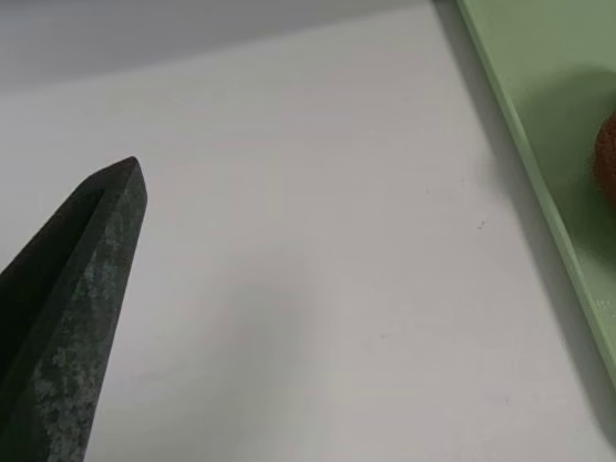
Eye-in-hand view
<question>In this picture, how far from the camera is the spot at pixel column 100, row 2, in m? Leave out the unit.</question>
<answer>0.314</answer>
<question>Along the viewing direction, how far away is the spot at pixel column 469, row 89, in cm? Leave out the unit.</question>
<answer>29.3</answer>
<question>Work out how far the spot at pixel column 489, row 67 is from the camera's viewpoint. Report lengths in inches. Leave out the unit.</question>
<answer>11.1</answer>
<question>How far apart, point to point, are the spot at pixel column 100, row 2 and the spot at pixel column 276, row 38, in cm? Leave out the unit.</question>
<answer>7.9</answer>
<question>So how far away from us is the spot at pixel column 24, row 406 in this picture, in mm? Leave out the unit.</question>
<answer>78</answer>
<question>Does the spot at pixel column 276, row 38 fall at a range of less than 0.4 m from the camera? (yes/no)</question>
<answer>yes</answer>
